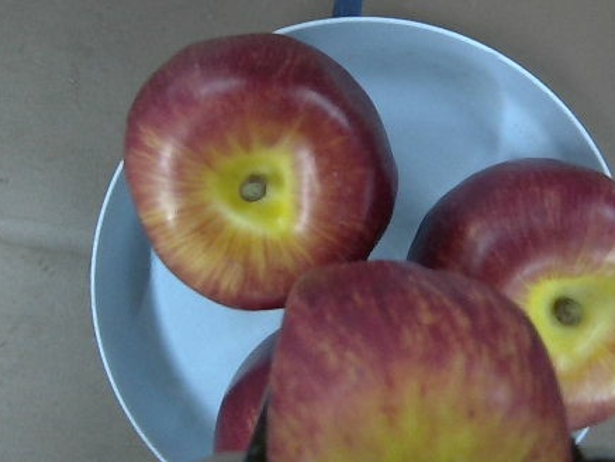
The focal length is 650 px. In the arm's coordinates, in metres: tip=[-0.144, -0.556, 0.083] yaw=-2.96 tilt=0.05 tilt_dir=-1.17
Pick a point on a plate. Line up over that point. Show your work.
Plate: at (460, 109)
Where the gripper would land: (389, 330)
Offset right in the image ≈ 0.025 m
Offset up in the image ≈ 0.080 m
Image right, in the arm's axes = (cos(yaw), sin(yaw)) = (cos(-2.96), sin(-2.96)) = (-0.984, -0.181)
Image up, in the arm's axes = (-sin(yaw), cos(yaw)) = (0.181, -0.984)
Move = offset right * image right + offset up * image up = 0.025 * (-0.984, -0.181) + 0.080 * (0.181, -0.984) = (-0.010, -0.083) m
Goal = tip + move = (-0.144, -0.556) + (-0.010, -0.083) = (-0.154, -0.639) m
Length of the move = sqrt((-0.010)^2 + (-0.083)^2) = 0.084 m
Lined up to begin with (within 0.02 m)? 0.084 >= 0.02, so no
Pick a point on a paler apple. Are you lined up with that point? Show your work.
Paler apple: at (417, 404)
Where the gripper would land: (389, 330)
Offset right in the image ≈ -0.001 m
Offset up in the image ≈ 0.025 m (as if seen from straight overhead; perspective puts the point's pixel below the landing spot)
Image right, in the arm's axes = (cos(yaw), sin(yaw)) = (cos(-2.96), sin(-2.96)) = (-0.984, -0.181)
Image up, in the arm's axes = (-sin(yaw), cos(yaw)) = (0.181, -0.984)
Move = offset right * image right + offset up * image up = -0.001 * (-0.984, -0.181) + 0.025 * (0.181, -0.984) = (0.006, -0.024) m
Goal = tip + move = (-0.144, -0.556) + (0.006, -0.024) = (-0.138, -0.580) m
Length of the move = sqrt(0.006^2 + (-0.024)^2) = 0.025 m
Lined up (within 0.02 m)? 0.025 >= 0.02, so no
